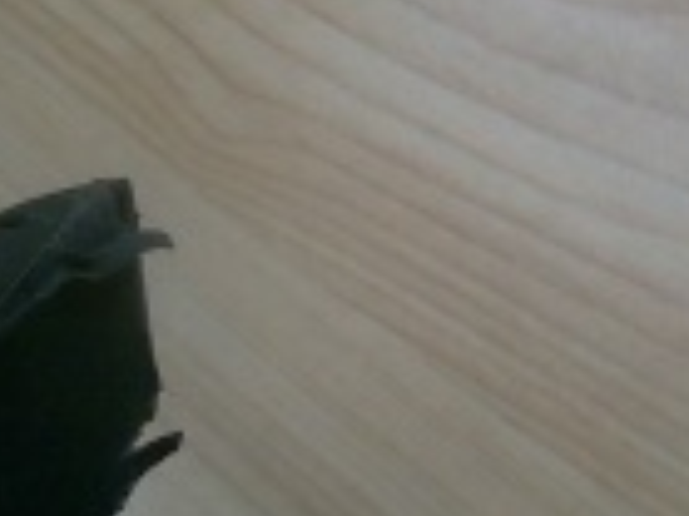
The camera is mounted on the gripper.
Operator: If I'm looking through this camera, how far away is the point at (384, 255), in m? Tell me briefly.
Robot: In this image, the depth of the point at (384, 255) is roughly 0.191 m.
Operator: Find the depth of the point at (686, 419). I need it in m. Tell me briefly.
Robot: The depth of the point at (686, 419) is 0.179 m.
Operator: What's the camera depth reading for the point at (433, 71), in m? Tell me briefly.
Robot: The distance between the lens and the point at (433, 71) is 0.191 m.
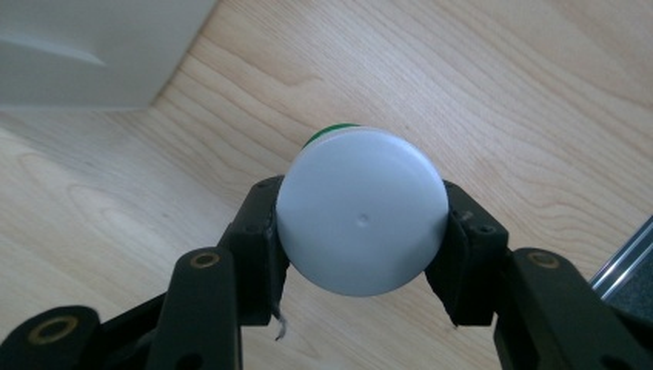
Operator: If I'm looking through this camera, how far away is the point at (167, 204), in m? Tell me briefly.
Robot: In this image, the depth of the point at (167, 204) is roughly 0.187 m.
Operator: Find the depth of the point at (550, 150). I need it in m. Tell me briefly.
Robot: The depth of the point at (550, 150) is 0.184 m.
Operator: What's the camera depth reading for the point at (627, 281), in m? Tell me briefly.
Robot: The distance between the lens and the point at (627, 281) is 0.197 m.
